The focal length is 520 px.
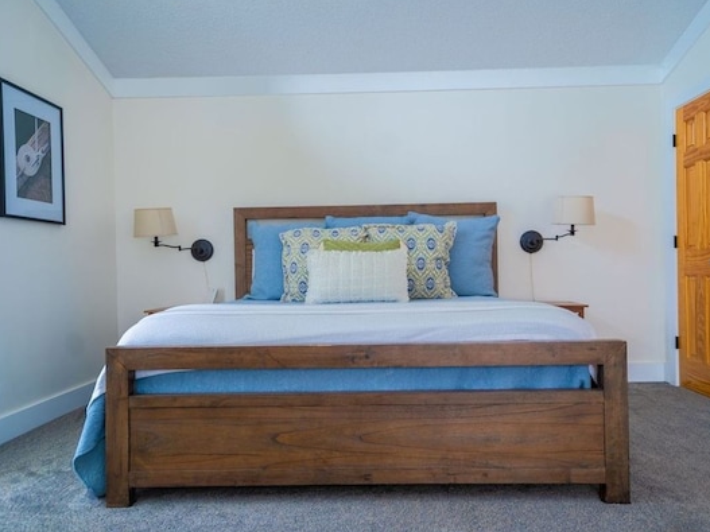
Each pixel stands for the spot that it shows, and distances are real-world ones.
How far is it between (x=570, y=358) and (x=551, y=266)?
202cm

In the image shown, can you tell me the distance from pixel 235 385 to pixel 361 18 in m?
2.37

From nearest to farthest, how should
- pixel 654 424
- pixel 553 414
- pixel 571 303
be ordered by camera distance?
pixel 553 414 < pixel 654 424 < pixel 571 303

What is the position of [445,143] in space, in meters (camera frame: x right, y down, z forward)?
(0.63, -0.85, 3.62)

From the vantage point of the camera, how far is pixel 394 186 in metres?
3.63

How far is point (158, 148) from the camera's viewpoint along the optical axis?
145 inches

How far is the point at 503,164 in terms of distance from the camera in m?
3.60

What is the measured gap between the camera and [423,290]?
2.81 meters

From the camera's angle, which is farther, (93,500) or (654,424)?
(654,424)

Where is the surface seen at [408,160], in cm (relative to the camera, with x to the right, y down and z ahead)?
(38, -73, 363)

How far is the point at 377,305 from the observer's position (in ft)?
7.23

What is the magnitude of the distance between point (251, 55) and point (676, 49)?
2744 mm

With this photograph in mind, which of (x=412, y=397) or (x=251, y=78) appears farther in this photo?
(x=251, y=78)

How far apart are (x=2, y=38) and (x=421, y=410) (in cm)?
269

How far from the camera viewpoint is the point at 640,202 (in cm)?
354

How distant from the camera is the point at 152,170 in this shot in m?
3.69

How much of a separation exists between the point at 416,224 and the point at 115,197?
83.6 inches

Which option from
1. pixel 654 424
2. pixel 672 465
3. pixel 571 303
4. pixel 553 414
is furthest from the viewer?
pixel 571 303

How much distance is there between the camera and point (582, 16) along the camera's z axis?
10.1 feet

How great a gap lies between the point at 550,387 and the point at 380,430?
59 centimetres

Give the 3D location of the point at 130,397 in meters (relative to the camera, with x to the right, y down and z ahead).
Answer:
(-0.75, 0.44, 1.74)

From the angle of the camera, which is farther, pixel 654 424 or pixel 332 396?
pixel 654 424

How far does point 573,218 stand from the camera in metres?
3.27
